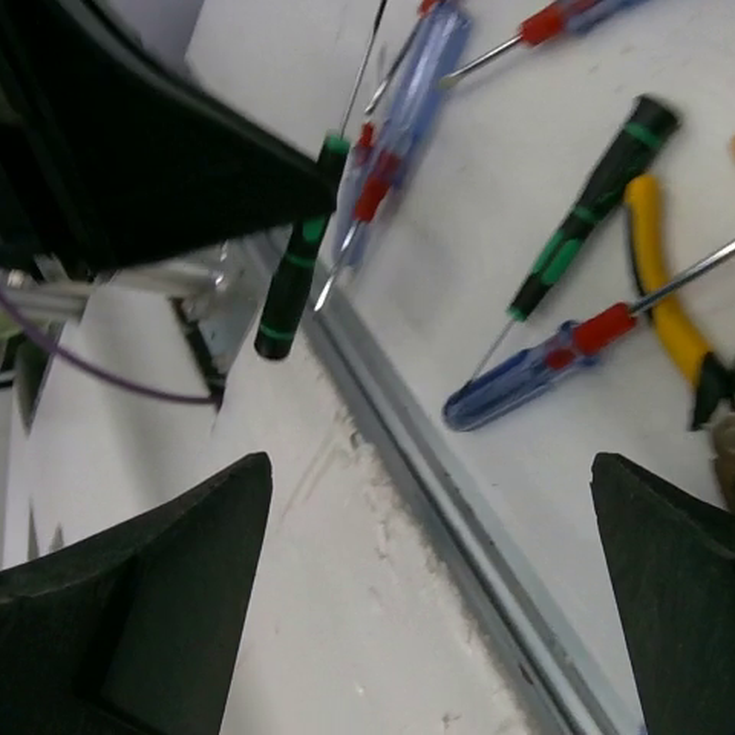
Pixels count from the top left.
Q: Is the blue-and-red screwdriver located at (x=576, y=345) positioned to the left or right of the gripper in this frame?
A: Right.
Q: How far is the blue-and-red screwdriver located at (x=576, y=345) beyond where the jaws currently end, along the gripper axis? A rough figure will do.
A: Approximately 3 in.
